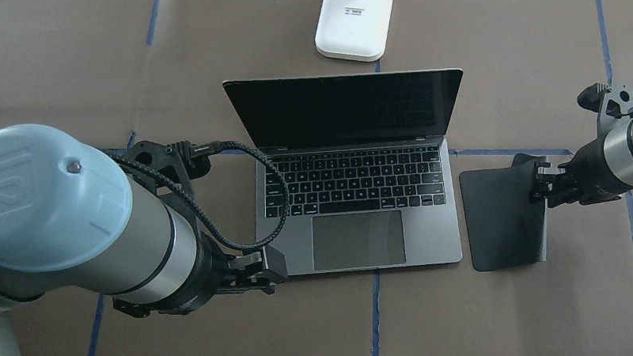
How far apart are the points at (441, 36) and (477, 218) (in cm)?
34.8
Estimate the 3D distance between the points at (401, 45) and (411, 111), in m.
0.15
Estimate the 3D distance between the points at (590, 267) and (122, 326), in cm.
69.2
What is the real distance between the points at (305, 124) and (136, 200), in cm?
58.5
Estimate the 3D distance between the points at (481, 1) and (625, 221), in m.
0.47
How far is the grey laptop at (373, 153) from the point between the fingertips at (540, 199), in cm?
26.9
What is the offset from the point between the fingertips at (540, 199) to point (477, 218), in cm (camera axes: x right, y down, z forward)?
-8.8, 2.8, 3.0
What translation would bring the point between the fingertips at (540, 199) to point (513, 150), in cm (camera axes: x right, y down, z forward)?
-2.3, -8.2, 7.3
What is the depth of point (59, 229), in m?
0.28
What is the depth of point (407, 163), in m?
0.89
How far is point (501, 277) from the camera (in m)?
0.83
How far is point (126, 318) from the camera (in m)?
0.80
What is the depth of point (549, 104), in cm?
93.3
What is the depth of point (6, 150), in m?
0.28
